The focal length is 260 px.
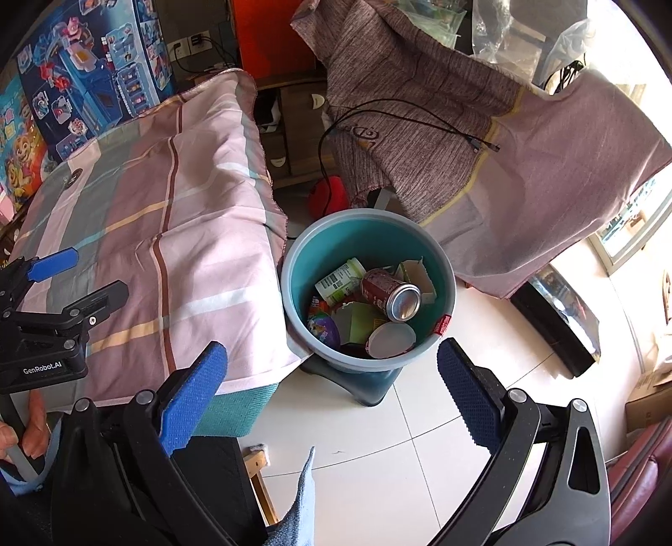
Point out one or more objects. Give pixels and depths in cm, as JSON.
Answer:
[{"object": "round teal plastic bin", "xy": [294, 269], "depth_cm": 36.0}]

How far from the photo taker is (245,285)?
0.25 metres

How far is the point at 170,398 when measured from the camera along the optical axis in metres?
0.07

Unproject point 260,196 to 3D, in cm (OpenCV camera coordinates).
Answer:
(-9.6, -9.9, 32.6)

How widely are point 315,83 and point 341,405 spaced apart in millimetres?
870

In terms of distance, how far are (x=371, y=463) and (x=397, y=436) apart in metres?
0.10

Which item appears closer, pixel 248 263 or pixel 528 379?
pixel 248 263

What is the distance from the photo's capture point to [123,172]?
0.38 m

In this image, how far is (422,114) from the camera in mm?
426

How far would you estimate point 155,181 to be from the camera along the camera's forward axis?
354 millimetres

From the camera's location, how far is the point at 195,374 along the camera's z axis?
0.265ft

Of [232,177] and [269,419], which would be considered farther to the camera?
[269,419]

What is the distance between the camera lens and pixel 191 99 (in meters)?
0.44

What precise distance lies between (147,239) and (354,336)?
31.5cm

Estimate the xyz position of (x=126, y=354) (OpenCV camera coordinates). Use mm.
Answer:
(-232, 95, 210)

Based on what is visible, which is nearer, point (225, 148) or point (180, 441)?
point (180, 441)

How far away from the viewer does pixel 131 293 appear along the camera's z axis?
250 mm

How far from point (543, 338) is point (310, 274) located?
901 mm
